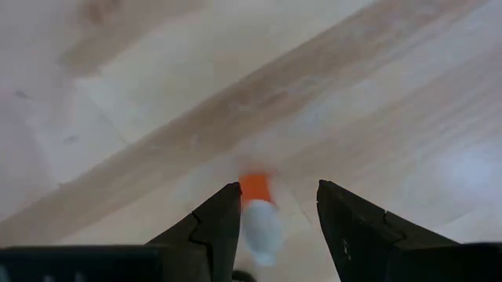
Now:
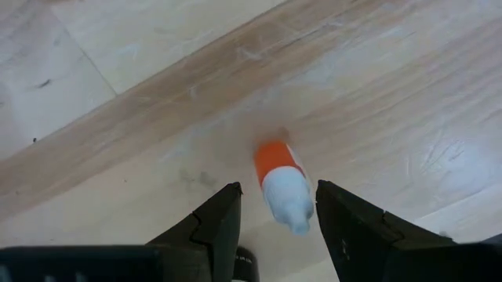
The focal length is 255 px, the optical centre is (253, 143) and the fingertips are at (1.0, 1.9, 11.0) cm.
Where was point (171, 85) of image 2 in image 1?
[175, 135]
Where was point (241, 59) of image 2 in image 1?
[234, 111]
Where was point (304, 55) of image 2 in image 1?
[289, 105]
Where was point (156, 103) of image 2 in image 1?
[163, 150]
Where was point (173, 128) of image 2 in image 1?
[178, 170]
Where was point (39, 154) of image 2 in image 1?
[62, 198]
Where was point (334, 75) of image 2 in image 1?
[316, 120]
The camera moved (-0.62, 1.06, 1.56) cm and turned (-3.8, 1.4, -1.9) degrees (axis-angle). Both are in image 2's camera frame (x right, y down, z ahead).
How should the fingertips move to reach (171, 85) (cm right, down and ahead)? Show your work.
Same point in image 1: (175, 135)
Lens distortion: small
Corrected for the turn = (175, 135) rotated by (3.8, -1.4, 1.9) degrees = (168, 115)
Shift in y = 115 - 85 = 30 px
Pixels from centre = 115 - 143 = -28 px
Depth = (focal length * move down - pixels from centre * move ahead) / shift = (255 * 1.06 - (-28) * 1.56) / 30 = (270.3 - (-43.68)) / 30 = 313.98 / 30 = 10.5 cm
Right of the camera = (x - centre x) * depth / focal length = (171 - 253) * 10.5 / 255 = -3.4 cm
Down from the camera = (y - centre y) * depth / focal length = (85 - 143) * 10.5 / 255 = -2.4 cm
Offset = (right, down, depth) - fingertips = (-3.4, -2.4, 10.5) - (1.0, 1.9, 11.0) = (-4.4, -4.3, -0.5) cm
Would closing now pinch that exact spot? no
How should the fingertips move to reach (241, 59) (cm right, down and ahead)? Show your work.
Same point in image 1: (234, 111)
Lens distortion: small
Corrected for the turn = (234, 111) rotated by (3.8, -1.4, 1.9) degrees = (229, 93)
Shift in y = 93 - 59 = 34 px
Pixels from centre = 93 - 143 = -50 px
Depth = (focal length * move down - pixels from centre * move ahead) / shift = (255 * 1.06 - (-50) * 1.56) / 34 = (270.3 - (-78)) / 34 = 348.3 / 34 = 10.2 cm
Right of the camera = (x - centre x) * depth / focal length = (241 - 253) * 10.2 / 255 = -0.5 cm
Down from the camera = (y - centre y) * depth / focal length = (59 - 143) * 10.2 / 255 = -3.4 cm
Offset = (right, down, depth) - fingertips = (-0.5, -3.4, 10.2) - (1.0, 1.9, 11.0) = (-1.5, -5.3, -0.8) cm
Would closing now pinch that exact spot? no
